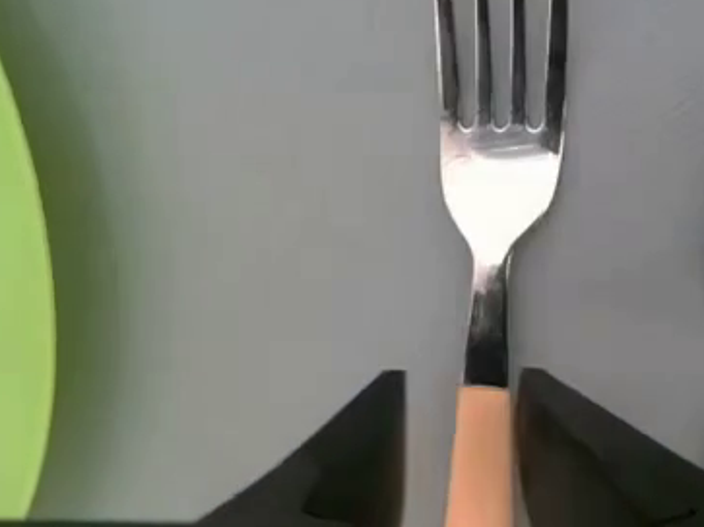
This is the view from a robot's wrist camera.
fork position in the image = column 497, row 152
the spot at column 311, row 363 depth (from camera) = 0.157 metres
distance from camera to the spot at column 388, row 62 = 0.137 metres
